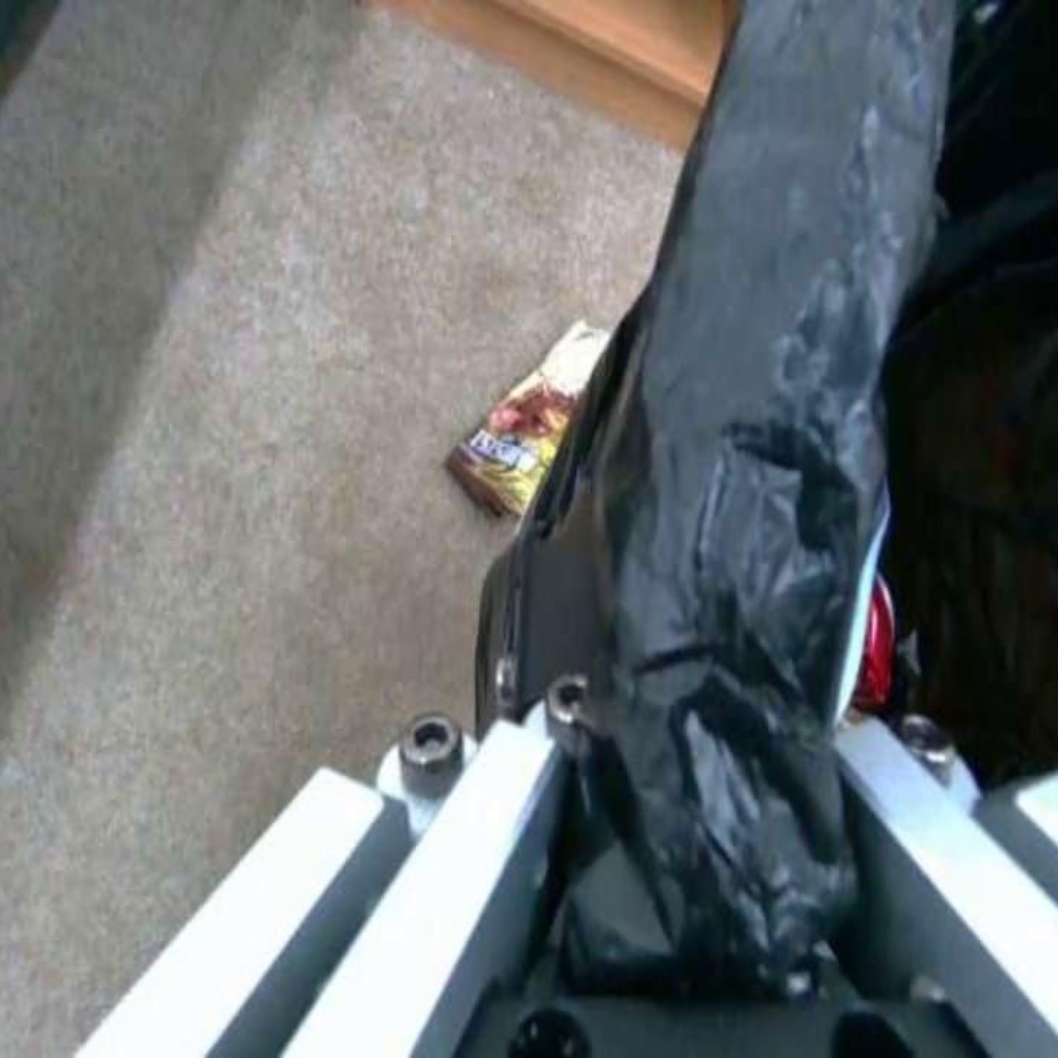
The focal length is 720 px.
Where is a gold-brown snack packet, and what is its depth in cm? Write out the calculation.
Location: (526, 428)
Edge pixels: (477, 501), (575, 324)
Apparent size = √((575 - 477)² + (501 - 324)²) = 202 px
Real size ≈ 16.6 cm
Depth = focal length × real size / apparent size = 720 × 16.6 / 202 = 59.2 cm
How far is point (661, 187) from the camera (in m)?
0.772
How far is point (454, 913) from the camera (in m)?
0.067
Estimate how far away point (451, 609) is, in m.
0.545
